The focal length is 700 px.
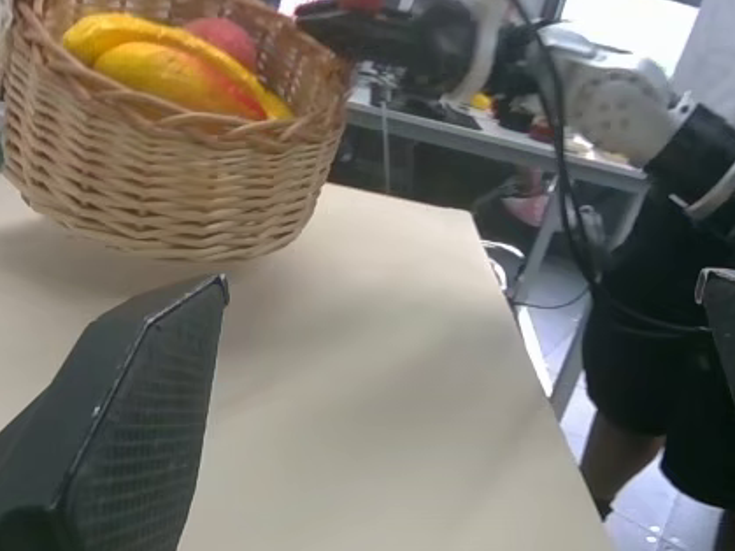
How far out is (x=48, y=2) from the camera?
377 millimetres

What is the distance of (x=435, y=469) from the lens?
0.335m

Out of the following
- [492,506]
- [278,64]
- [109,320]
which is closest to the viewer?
[109,320]

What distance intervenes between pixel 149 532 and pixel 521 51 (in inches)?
16.57

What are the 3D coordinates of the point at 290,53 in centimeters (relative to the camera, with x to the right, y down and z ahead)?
(-5.1, -14.8, 45.6)

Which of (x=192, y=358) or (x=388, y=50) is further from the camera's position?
(x=388, y=50)

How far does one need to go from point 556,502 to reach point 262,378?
15.8 cm

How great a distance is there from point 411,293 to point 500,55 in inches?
6.75

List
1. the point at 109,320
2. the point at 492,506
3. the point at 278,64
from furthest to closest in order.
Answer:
the point at 278,64 > the point at 492,506 > the point at 109,320

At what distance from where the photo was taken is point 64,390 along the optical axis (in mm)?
66

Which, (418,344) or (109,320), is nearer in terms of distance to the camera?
(109,320)

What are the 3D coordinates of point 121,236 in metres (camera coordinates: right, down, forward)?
(-0.129, -0.021, 0.366)

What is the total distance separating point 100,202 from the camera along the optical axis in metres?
0.353

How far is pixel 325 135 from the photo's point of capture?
1.296 feet

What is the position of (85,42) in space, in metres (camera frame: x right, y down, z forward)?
(-0.157, -0.130, 0.381)

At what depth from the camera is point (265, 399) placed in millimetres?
343

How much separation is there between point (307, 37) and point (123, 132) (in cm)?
16.4

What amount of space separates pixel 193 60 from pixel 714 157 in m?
0.330

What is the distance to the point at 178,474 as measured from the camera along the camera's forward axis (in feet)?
0.264

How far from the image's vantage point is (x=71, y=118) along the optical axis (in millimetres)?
333

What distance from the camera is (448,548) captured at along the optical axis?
0.955 feet

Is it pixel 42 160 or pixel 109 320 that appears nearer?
pixel 109 320

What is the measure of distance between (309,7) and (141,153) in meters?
0.167
